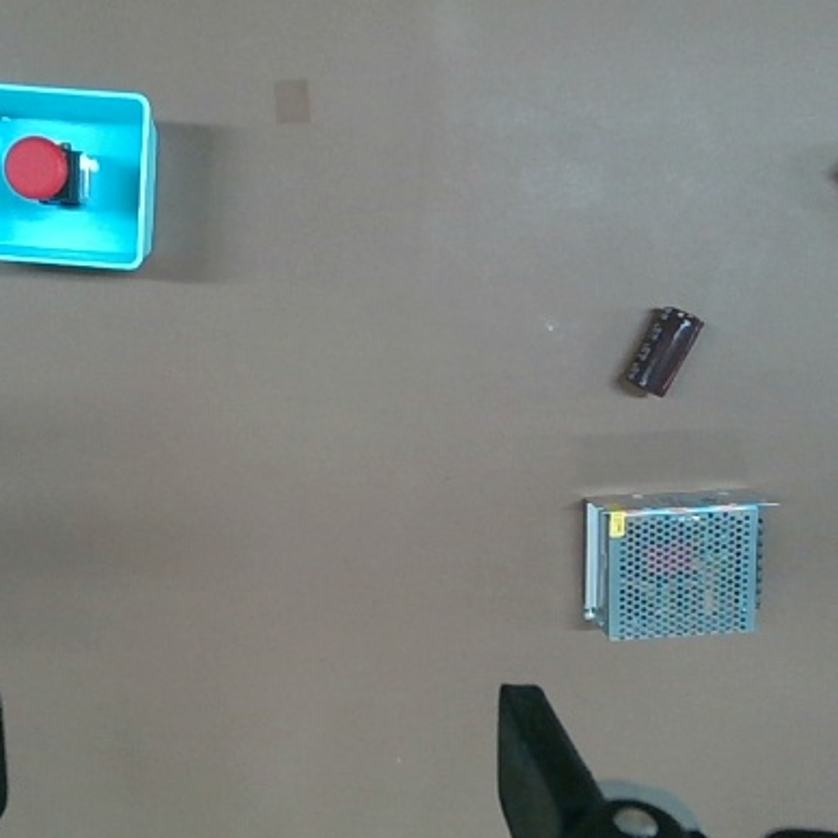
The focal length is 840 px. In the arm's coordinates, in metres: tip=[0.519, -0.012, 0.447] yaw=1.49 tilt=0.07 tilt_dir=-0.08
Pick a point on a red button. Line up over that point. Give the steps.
Red button: at (35, 160)
Going straight down, the gripper lands at: (294, 377)
Gap right in the image ~ -0.154 m
Gap up in the image ~ 0.149 m
Image right, in the arm's axes = (cos(yaw), sin(yaw)) = (cos(1.49), sin(1.49)) = (0.081, 0.997)
Image up, in the arm's axes = (-sin(yaw), cos(yaw)) = (-0.997, 0.081)
Move = gap right * image right + gap up * image up = -0.154 * (0.081, 0.997) + 0.149 * (-0.997, 0.081) = (-0.161, -0.141) m
Target = tip + move = (0.519, -0.012) + (-0.161, -0.141) = (0.358, -0.153) m
Distance to move = sqrt((-0.161)**2 + (-0.141)**2) = 0.214 m
Lined up to begin with (within 0.02 m)? 0.214 >= 0.02, so no
